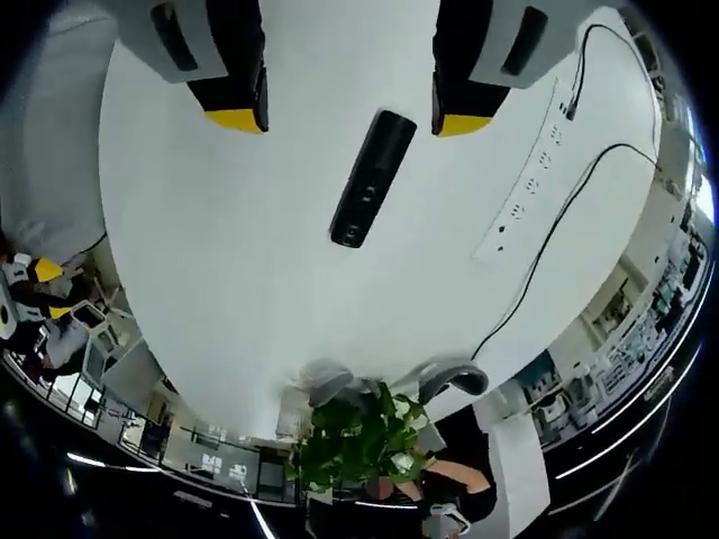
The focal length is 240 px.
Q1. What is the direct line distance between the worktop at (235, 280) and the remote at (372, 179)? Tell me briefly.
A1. Just about 227 millimeters.

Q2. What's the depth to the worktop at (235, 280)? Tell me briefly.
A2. 305 millimeters from the camera.

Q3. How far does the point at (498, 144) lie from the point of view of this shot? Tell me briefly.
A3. Its depth is about 211 millimeters.

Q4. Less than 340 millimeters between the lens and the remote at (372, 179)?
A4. Yes

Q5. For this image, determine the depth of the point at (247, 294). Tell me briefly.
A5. I'd estimate 321 millimeters.

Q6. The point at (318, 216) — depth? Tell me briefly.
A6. Close to 257 millimeters.

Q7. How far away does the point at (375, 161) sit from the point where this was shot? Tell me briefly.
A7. Roughly 216 millimeters from the viewpoint.

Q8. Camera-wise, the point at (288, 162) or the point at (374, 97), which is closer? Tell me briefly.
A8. Should be the point at (374, 97).

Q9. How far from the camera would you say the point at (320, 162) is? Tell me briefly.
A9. It's about 224 millimeters away.

